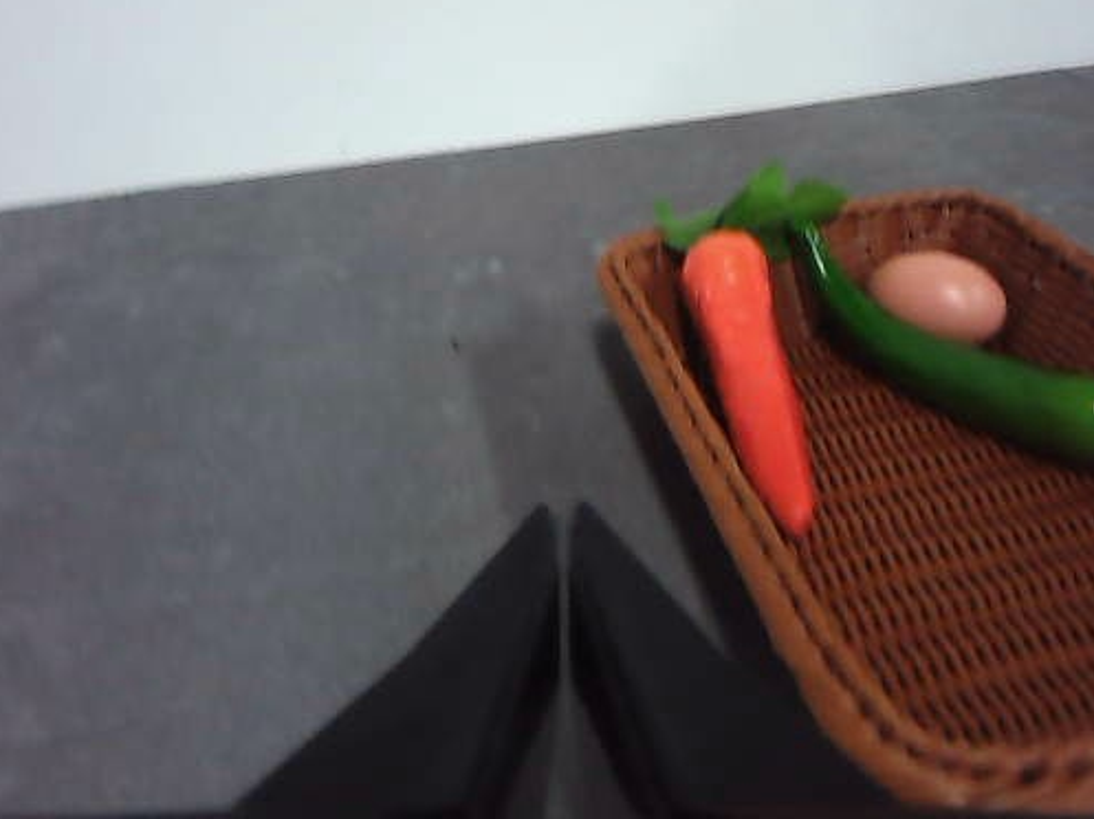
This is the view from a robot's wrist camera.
- the red-orange carrot width: 1.1in.
- the beige egg real width: 2.2in.
- 3D distance between the green pepper at <1073, 417> and the beige egg at <941, 291>: 3.5in.
- the brown wicker basket camera range: 12.4in.
